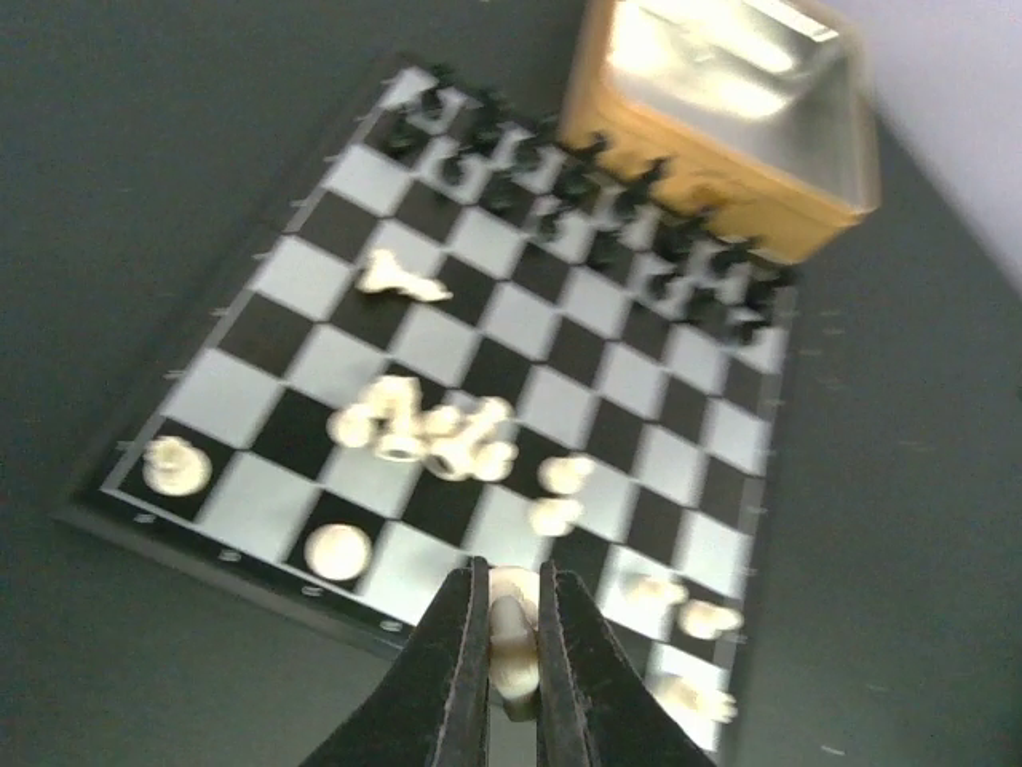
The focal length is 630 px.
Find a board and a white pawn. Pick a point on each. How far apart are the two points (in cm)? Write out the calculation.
Board: at (668, 403), depth ≈ 31.4 cm
White pawn: at (176, 470), depth ≈ 21.8 cm
Offset across the image ≈ 19.7 cm
Depth offset = 31.4 − 21.8 = 9.6 cm
Total distance = √(offset across the image² + depth offset²) = √(19.7² + 9.6²) = 21.9 cm
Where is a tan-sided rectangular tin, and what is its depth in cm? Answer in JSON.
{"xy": [760, 107], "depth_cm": 46.2}
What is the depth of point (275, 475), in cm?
23.6
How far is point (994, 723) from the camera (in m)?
0.335
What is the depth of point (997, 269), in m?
0.504
